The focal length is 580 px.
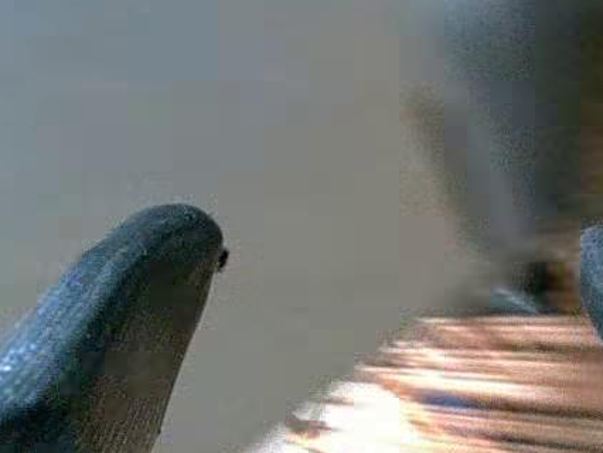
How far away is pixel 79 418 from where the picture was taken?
0.06 metres

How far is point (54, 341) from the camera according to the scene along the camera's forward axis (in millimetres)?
64

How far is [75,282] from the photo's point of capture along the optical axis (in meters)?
0.07

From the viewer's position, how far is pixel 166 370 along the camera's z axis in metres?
0.09

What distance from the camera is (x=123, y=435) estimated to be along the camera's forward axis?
7.3 cm

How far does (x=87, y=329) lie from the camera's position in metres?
0.07

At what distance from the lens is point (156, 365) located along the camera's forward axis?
0.08 meters

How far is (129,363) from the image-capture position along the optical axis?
7.3 centimetres

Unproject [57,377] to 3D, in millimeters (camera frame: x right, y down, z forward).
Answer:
(-24, 15, 61)

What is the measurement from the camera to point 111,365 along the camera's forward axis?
68 millimetres
